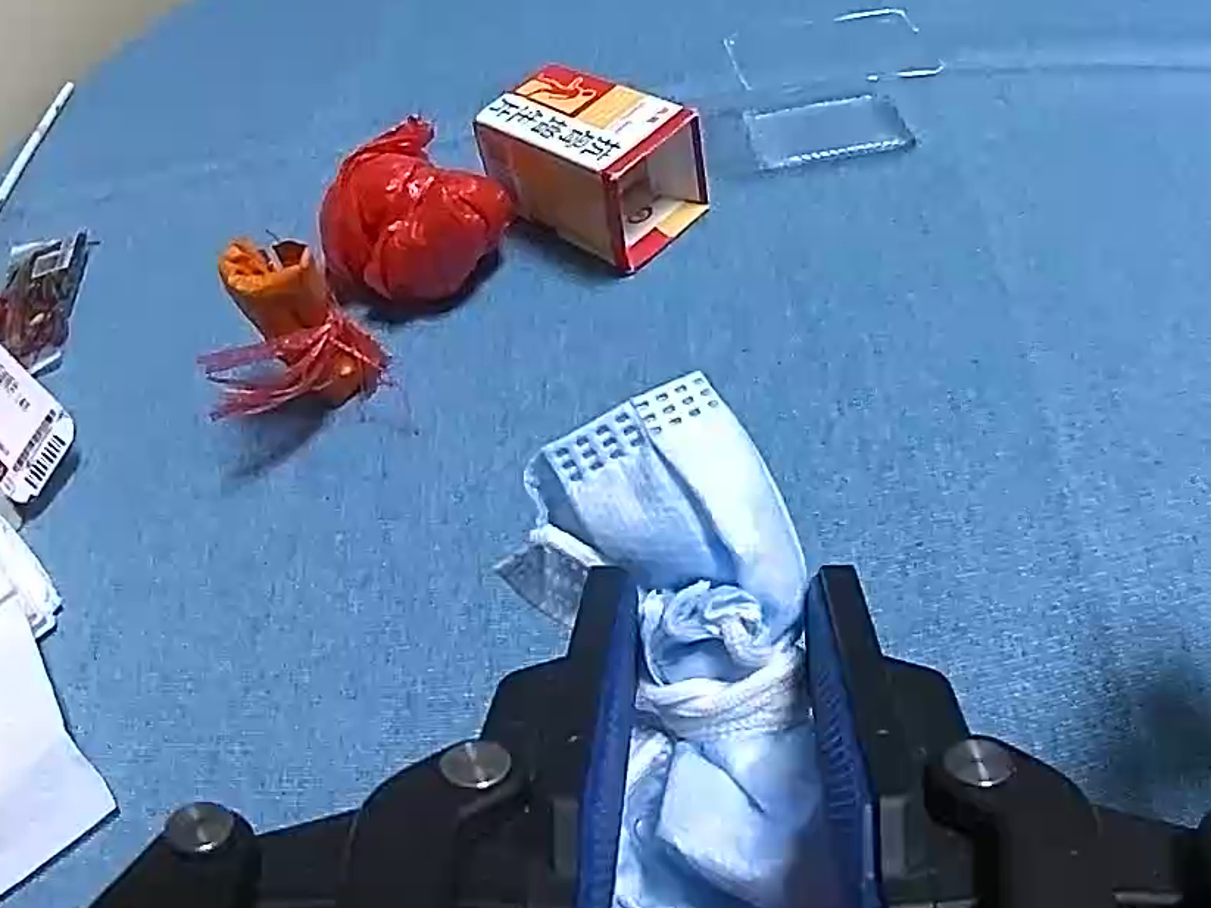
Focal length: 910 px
Moving the center of a region of interest from the orange tasselled wrapper over to the crumpled blue face mask, is the horizontal move to the right or left? right
Which is safer from a crop that removes the top part of the photo, the crumpled blue face mask or the orange tasselled wrapper? the crumpled blue face mask
Setting something down next to the orange tasselled wrapper but not between the orange tasselled wrapper and the crumpled blue face mask, which side of the orange tasselled wrapper should it go, right or left? left
Pulled directly away from the camera, would the orange tasselled wrapper lead the way ahead of the crumpled blue face mask? yes
Rebuilding this photo as paper cutout layers, should the crumpled blue face mask be placed behind the orange tasselled wrapper? no
